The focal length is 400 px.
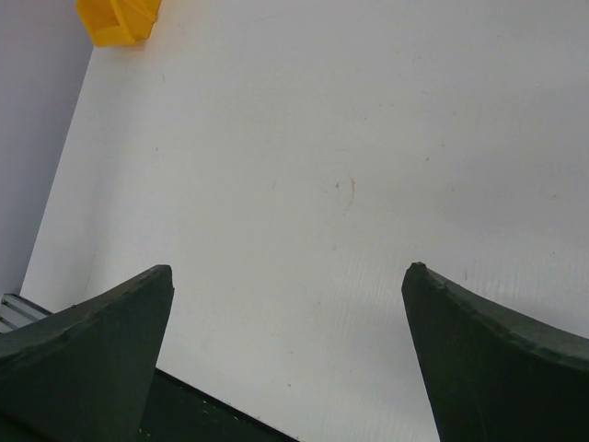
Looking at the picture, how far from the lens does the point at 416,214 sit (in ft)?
1.099

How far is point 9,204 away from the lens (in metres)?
0.723

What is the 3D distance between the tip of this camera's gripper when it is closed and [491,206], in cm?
21.9

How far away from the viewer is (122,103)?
2.124 feet

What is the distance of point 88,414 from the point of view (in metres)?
0.086

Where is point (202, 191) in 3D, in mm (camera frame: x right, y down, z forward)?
(-114, -36, 491)

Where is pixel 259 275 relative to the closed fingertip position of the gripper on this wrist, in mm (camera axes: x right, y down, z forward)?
(-34, 38, 264)

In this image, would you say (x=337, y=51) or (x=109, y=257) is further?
(x=109, y=257)

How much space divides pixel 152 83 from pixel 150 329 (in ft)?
1.880

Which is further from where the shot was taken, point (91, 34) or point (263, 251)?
point (91, 34)

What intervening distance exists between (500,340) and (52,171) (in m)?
0.875

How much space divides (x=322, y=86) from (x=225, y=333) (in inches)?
11.09

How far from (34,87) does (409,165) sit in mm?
733

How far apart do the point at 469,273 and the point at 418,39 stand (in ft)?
0.728

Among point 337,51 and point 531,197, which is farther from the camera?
point 337,51

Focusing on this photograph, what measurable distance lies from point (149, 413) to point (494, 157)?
450 mm

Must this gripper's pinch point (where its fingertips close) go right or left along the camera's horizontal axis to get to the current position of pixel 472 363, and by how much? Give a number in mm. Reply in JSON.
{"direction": "right", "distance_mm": 45}

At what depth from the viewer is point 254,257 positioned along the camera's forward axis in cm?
42.1

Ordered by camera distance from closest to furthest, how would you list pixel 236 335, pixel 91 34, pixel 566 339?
pixel 566 339 → pixel 236 335 → pixel 91 34

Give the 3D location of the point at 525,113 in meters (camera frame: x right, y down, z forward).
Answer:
(0.178, -0.082, 0.304)

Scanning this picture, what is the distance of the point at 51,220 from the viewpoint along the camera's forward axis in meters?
0.696

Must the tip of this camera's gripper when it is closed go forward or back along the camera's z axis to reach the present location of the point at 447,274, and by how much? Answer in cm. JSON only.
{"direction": "forward", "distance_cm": 16.1}

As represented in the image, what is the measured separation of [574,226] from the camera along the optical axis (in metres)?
0.271

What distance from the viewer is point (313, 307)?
1.211 ft

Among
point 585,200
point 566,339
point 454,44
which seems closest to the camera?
point 566,339

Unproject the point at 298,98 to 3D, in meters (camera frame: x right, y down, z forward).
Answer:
(0.004, -0.134, 0.437)

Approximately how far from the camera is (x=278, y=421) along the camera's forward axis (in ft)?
1.191
